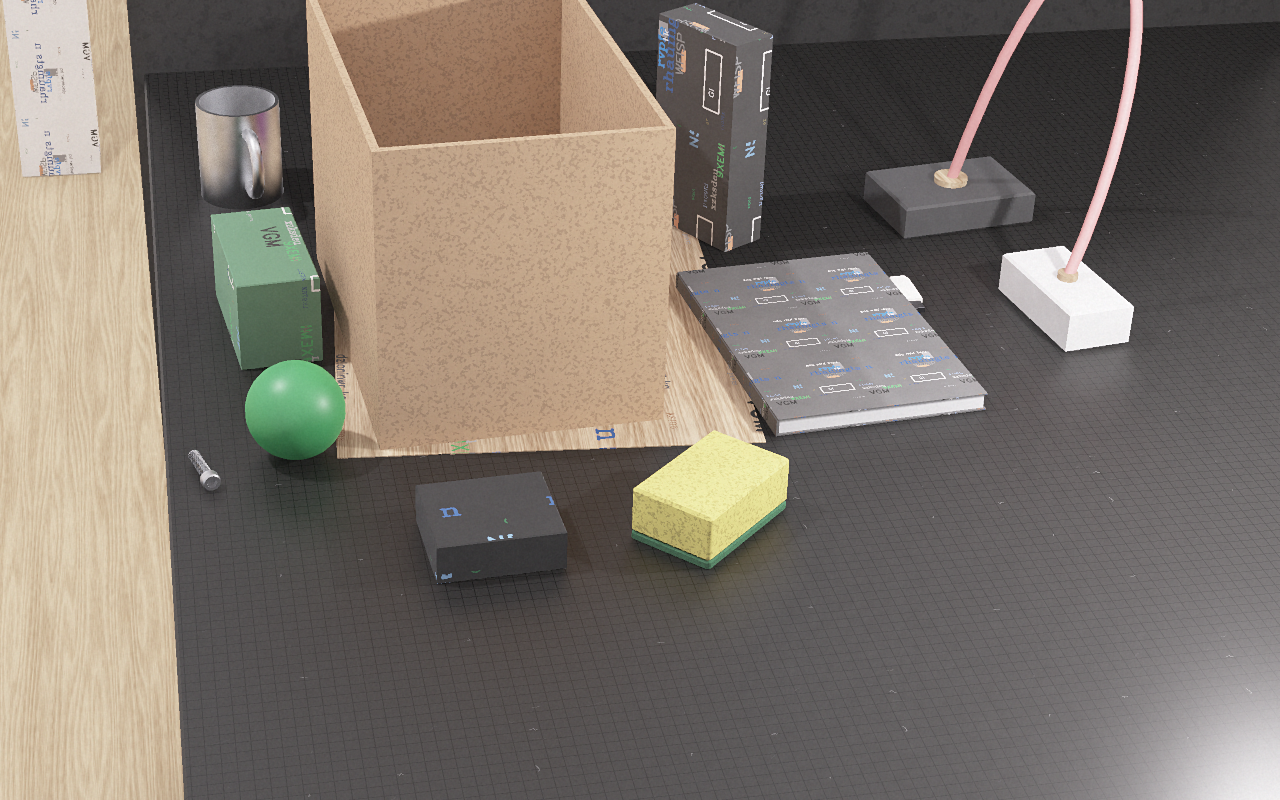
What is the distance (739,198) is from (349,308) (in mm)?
354

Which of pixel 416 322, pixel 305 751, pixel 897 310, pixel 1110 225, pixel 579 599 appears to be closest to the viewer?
pixel 305 751

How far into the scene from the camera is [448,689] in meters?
1.307

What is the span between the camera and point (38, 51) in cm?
373.6

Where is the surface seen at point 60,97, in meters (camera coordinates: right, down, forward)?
(-0.972, -0.507, 3.783)

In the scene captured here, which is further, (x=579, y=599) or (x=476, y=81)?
(x=476, y=81)

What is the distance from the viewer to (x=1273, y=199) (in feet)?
6.364

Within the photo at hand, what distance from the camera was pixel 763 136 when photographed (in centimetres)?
178.8

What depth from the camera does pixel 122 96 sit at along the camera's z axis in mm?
4166

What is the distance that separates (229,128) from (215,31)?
31.0cm

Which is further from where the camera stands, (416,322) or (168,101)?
(168,101)

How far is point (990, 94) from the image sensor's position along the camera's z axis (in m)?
1.828

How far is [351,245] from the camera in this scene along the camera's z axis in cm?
156.6

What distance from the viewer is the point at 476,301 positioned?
1.495 m

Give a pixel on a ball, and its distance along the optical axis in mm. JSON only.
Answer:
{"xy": [295, 410], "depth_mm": 1476}

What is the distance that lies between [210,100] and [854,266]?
0.549 m

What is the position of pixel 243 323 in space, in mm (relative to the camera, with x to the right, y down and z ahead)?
(-282, -54, 1604)

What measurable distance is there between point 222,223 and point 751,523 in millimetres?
491
